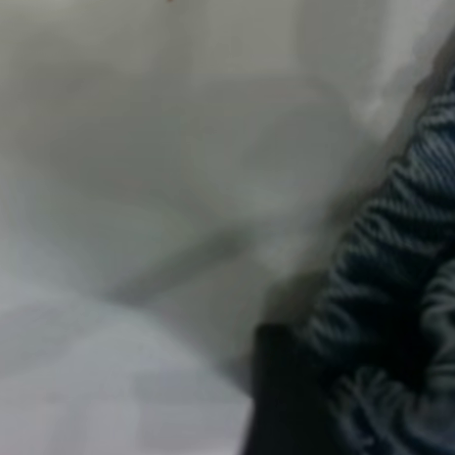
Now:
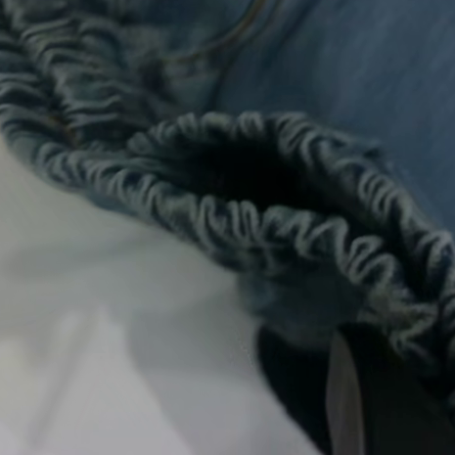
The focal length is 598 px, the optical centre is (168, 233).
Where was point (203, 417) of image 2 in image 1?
out of view
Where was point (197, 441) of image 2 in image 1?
out of view
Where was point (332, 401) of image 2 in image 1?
on the gripper
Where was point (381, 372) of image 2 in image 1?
on the gripper
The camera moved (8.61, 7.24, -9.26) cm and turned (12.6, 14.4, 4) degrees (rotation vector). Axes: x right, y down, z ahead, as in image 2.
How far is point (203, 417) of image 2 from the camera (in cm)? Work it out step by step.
Same point in image 1: out of view, so can't triangulate
Depth by eye ~ 23.3 cm
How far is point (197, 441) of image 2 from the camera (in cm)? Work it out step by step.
Same point in image 1: out of view, so can't triangulate
Depth by eye ~ 23.4 cm
